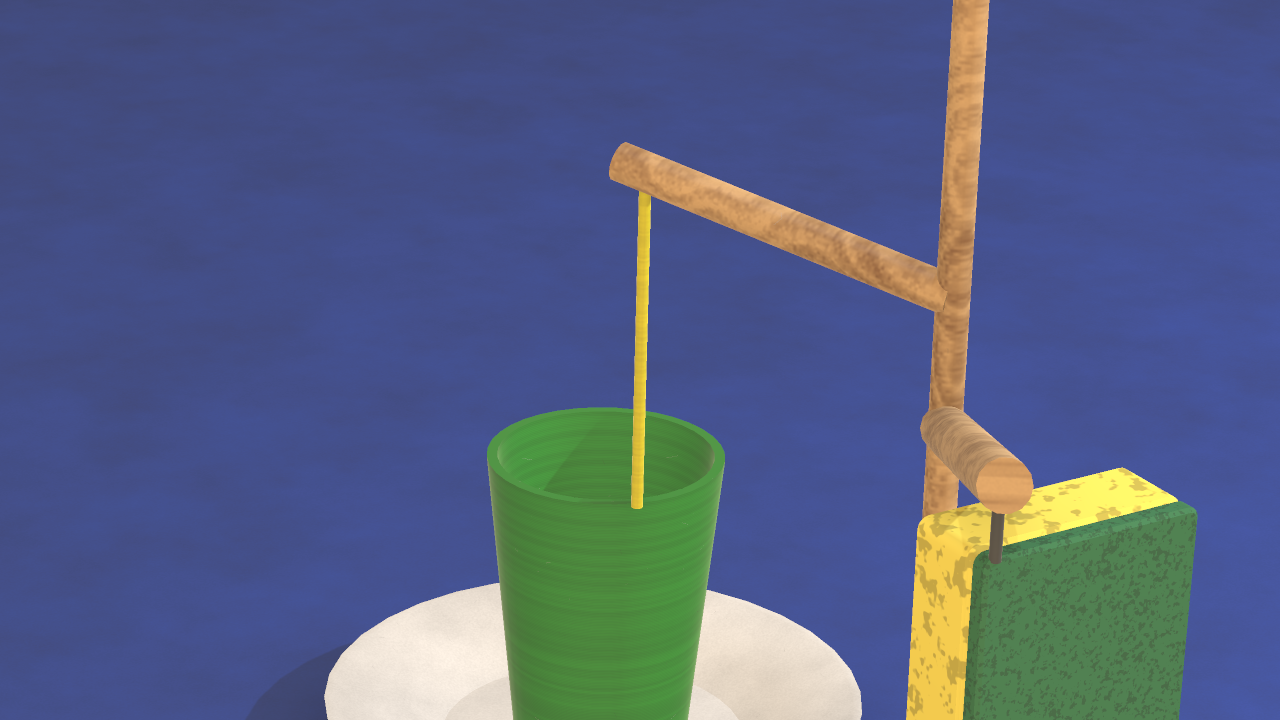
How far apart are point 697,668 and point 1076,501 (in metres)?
0.47

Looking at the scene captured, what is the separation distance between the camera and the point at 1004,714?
0.83 m

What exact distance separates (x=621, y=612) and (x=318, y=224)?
761 millimetres

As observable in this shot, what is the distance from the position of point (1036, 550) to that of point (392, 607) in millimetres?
566

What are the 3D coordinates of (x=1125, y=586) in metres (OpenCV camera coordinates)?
(0.115, 0.053, 0.841)

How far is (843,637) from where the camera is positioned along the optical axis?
134.0cm

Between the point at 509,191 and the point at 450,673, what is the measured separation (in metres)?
0.54

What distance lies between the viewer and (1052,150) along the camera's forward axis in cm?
186.6

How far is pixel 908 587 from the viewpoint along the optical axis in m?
1.38

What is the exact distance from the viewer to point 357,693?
1.25 m

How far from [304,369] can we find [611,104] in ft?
1.31

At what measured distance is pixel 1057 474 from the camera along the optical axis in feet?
4.87

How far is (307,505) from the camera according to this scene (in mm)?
1438

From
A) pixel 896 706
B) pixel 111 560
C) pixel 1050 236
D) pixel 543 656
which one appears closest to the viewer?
pixel 543 656

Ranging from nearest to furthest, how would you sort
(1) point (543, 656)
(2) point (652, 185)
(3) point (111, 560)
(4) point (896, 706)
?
(2) point (652, 185), (1) point (543, 656), (4) point (896, 706), (3) point (111, 560)

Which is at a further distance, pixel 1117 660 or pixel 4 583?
pixel 4 583

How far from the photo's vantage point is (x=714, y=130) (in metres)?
1.88

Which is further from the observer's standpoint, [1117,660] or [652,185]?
[652,185]

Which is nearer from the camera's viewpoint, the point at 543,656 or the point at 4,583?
the point at 543,656

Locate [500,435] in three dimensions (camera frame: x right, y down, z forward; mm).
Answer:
(-40, 22, 1030)

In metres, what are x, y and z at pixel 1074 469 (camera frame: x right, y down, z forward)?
(0.182, 0.046, 1.488)

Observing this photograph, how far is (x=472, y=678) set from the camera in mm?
1290

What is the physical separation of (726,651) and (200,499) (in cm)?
25.6
